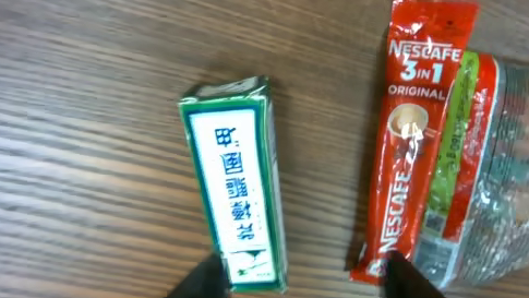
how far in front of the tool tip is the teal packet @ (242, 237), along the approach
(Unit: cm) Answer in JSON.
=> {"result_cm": 4.0}
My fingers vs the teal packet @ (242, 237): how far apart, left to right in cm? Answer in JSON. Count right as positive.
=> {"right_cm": -2.5}
